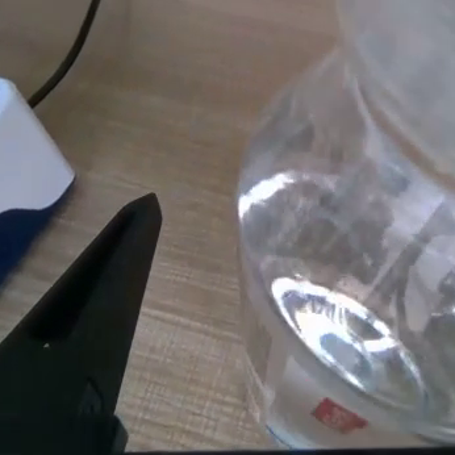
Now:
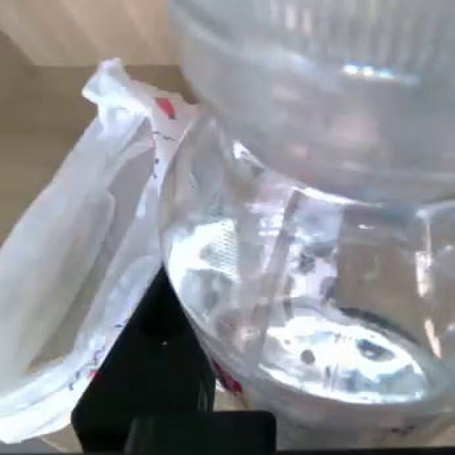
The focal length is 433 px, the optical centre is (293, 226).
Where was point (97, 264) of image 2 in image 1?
out of view
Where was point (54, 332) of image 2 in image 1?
out of view
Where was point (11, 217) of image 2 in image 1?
out of view
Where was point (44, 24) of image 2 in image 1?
out of view
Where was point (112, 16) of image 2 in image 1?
out of view
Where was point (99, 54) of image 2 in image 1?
out of view
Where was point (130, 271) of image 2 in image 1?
out of view
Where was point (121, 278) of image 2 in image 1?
out of view
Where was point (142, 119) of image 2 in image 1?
out of view
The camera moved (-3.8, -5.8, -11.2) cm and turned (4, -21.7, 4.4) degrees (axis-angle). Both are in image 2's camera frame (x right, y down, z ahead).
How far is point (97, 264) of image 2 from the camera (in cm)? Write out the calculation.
Same point in image 1: out of view, so can't triangulate
Depth by eye ~ 44.1 cm
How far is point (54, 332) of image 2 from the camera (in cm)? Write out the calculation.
Same point in image 1: out of view, so can't triangulate
Depth by eye ~ 40.8 cm
